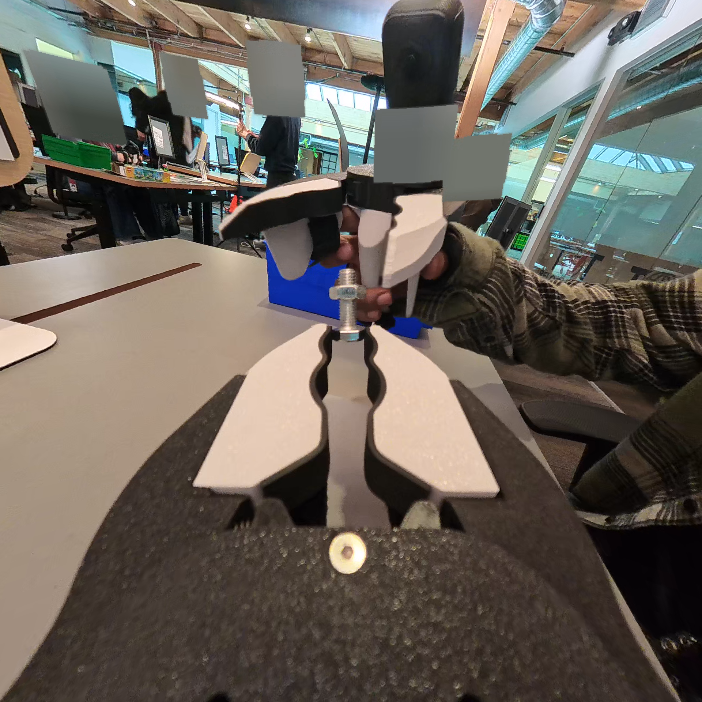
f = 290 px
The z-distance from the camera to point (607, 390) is 2.203 metres.
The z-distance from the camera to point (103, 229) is 2.063 metres.
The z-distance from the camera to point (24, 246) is 2.365 metres.
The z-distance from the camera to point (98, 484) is 0.194 metres.
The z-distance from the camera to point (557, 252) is 3.616 metres.
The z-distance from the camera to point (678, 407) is 0.294 metres.
